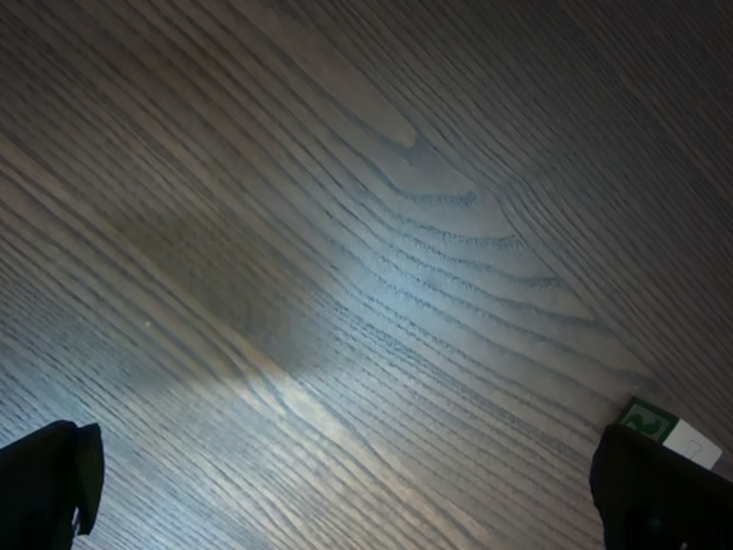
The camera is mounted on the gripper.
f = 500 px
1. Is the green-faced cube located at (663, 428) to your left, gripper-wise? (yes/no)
No.
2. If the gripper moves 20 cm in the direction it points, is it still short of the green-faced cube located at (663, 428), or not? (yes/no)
No.
